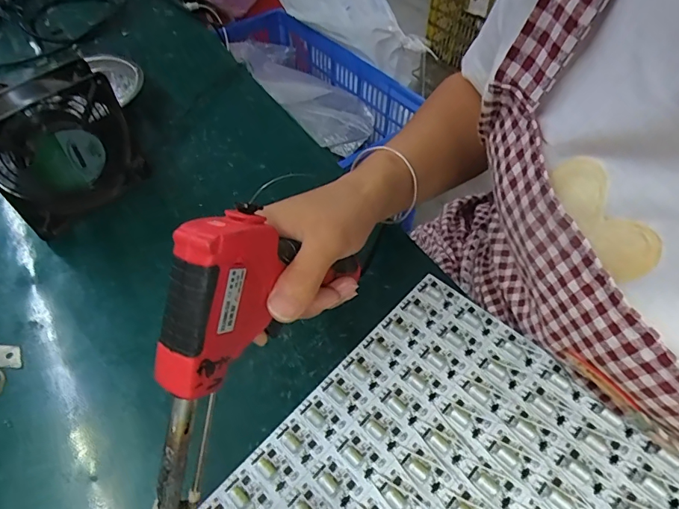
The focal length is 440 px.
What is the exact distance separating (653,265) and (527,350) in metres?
0.14

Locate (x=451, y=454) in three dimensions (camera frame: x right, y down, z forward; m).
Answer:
(0.072, 0.130, 0.294)

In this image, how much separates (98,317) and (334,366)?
195mm

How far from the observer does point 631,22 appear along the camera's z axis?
0.20m

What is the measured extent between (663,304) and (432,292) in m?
0.18

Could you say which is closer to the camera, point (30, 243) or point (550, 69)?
point (550, 69)

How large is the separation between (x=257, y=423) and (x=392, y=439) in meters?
0.09

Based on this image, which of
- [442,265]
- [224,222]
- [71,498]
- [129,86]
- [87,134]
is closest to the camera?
[224,222]

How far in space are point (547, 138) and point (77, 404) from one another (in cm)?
34.5

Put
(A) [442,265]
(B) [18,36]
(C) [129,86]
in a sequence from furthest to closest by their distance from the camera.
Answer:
(B) [18,36]
(C) [129,86]
(A) [442,265]

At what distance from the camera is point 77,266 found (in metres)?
0.39

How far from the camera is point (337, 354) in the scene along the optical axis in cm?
33.8

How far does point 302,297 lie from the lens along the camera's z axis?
0.773ft

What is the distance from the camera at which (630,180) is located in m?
0.21

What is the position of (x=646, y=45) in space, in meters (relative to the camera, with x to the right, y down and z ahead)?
(0.128, -0.088, 0.194)

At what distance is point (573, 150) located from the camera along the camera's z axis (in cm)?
22.5

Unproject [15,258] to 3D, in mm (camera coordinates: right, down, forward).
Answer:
(-298, 4, 391)

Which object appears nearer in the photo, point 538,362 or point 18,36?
point 538,362

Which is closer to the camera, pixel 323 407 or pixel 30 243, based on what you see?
pixel 323 407

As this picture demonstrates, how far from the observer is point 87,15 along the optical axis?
2.236 ft

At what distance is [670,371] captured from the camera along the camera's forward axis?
19.5 cm

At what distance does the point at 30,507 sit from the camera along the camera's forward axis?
27.4 cm

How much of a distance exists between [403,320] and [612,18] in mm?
226
